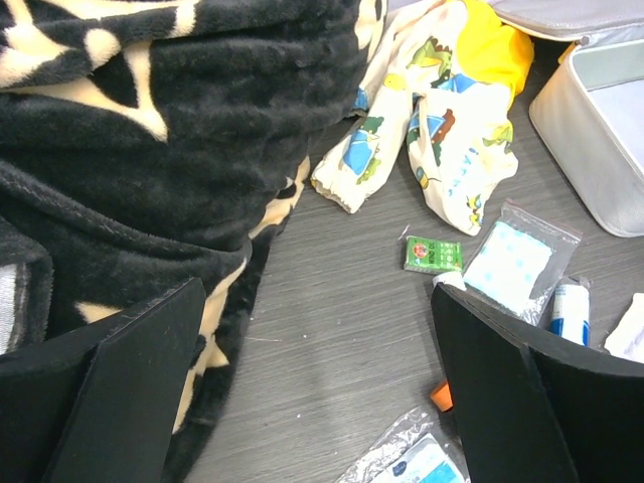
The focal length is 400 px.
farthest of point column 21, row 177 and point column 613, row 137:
Point column 613, row 137
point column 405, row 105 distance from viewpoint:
44.1 centimetres
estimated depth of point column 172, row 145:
24.4 centimetres
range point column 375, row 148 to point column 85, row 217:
29.4 centimetres
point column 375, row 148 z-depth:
42.2 centimetres
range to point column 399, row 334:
39.6 centimetres
